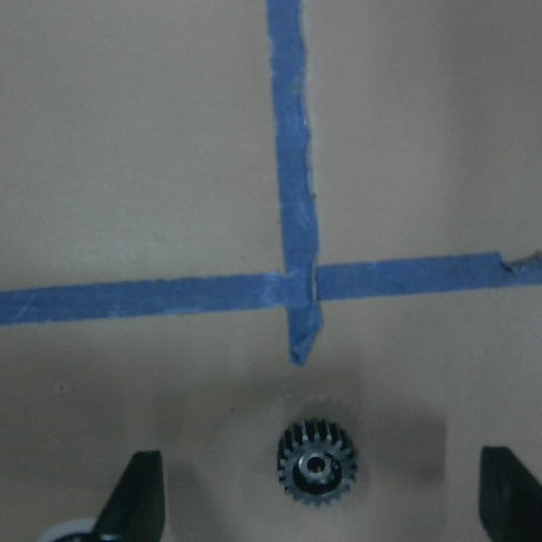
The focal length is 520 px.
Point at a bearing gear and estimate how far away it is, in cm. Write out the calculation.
Pixel: (315, 457)
Endpoints: (317, 419), (317, 505)
Span in the image = 505 - 419 = 86 px
True span ≈ 2.3 cm
Depth = focal length · true span / span in the image = 520 · 2.3 / 86 = 13.9 cm
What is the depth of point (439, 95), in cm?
13.6
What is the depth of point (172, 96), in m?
0.14
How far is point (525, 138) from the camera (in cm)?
13.9
